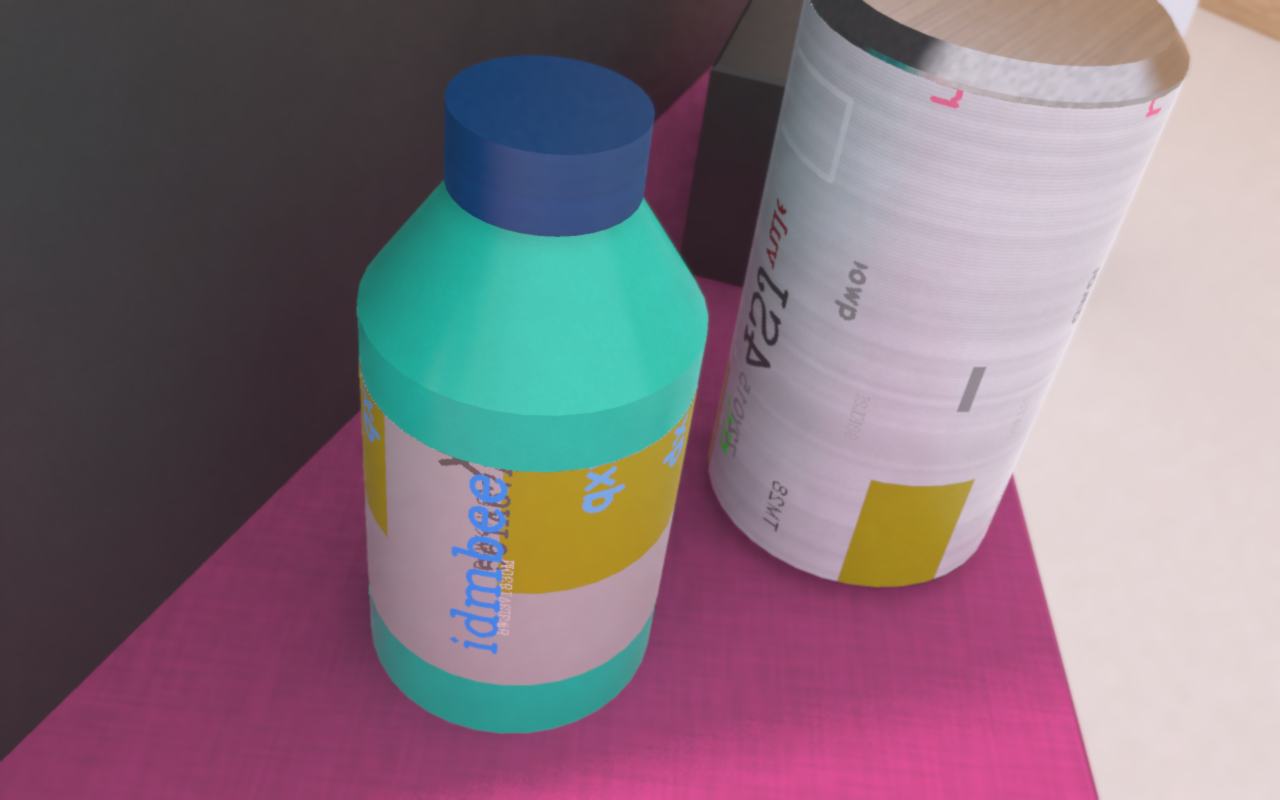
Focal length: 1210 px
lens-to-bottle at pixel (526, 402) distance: 17.4 cm
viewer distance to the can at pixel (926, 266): 20.6 cm
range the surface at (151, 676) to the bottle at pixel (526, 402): 10.5 cm
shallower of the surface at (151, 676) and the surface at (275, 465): the surface at (151, 676)
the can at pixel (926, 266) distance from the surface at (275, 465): 14.3 cm
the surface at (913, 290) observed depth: 20.9 cm
